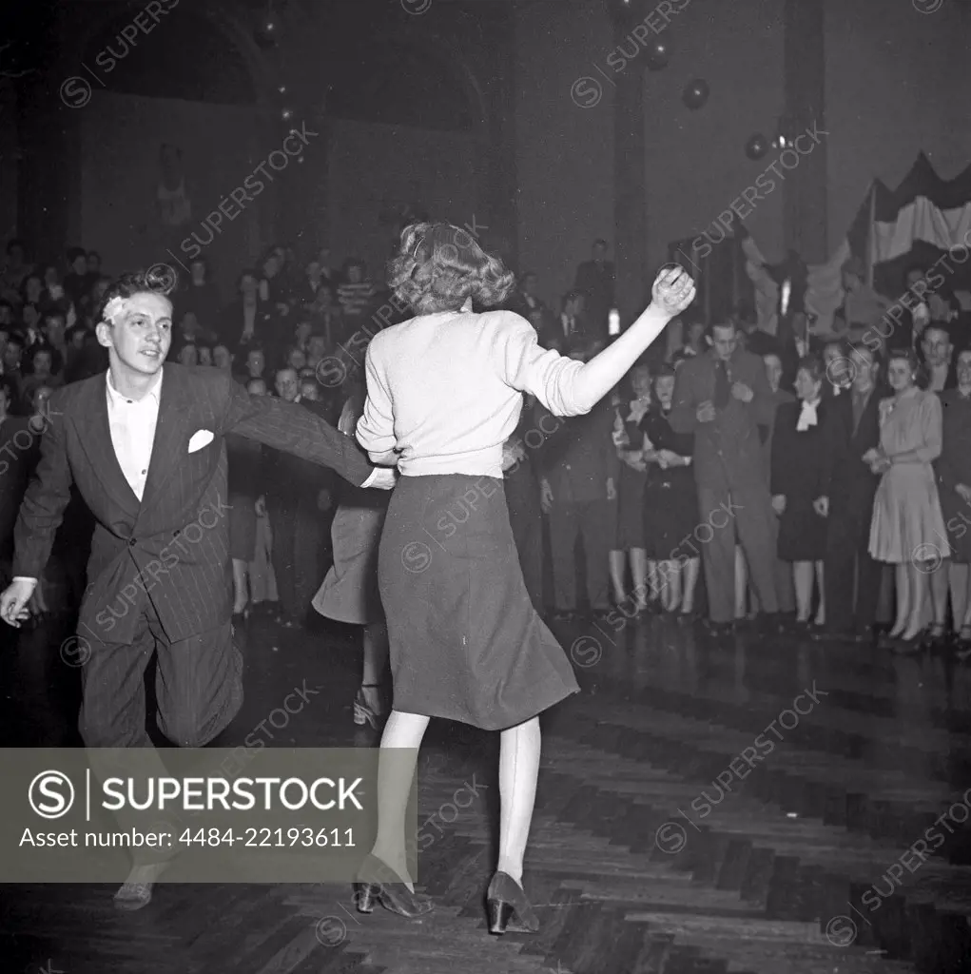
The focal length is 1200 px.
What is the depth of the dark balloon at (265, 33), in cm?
1221.1
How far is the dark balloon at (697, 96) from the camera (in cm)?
1114.8
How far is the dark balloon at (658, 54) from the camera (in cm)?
1125.8
